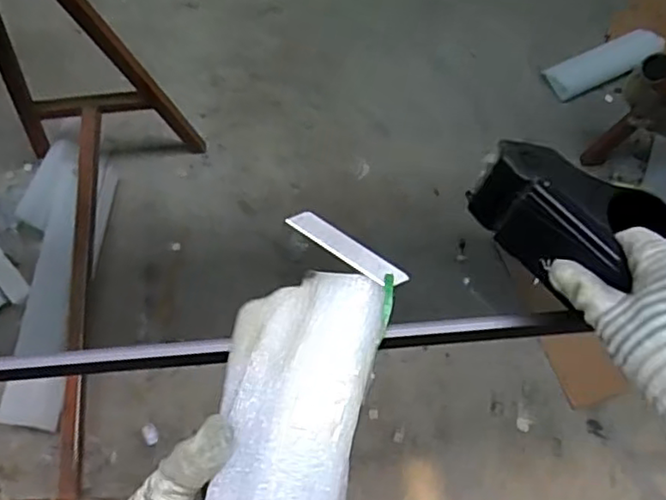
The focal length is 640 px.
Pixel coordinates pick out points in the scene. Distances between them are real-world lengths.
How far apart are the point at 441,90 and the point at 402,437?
35.83 inches

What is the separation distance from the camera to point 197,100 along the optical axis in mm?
1627

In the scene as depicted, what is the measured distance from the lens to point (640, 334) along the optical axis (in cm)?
35.6

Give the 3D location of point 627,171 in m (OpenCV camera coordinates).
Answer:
(0.674, -0.180, 1.451)

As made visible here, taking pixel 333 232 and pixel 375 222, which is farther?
pixel 375 222

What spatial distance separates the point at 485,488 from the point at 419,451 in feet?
0.48

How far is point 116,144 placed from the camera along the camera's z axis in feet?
5.08

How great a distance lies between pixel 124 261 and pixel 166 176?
22.9cm

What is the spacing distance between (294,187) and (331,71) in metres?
0.45

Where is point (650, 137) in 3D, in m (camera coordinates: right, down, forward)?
(0.754, -0.267, 1.507)

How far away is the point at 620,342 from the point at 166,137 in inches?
53.97

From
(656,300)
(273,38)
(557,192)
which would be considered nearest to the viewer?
(656,300)

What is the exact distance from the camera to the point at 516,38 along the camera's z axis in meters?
1.72

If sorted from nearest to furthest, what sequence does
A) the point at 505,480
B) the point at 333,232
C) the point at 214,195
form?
the point at 333,232 < the point at 505,480 < the point at 214,195

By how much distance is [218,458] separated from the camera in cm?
29.2

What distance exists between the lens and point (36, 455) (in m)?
1.27

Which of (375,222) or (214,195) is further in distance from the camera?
(214,195)

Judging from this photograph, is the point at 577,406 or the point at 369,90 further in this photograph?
the point at 369,90

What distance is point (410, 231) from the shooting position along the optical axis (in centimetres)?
142.0

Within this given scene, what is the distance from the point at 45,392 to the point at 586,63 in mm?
1442

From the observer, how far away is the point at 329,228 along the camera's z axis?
1.683 feet

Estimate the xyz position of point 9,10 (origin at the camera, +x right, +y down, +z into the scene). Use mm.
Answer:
(-747, -552, 1500)

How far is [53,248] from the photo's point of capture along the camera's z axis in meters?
1.39
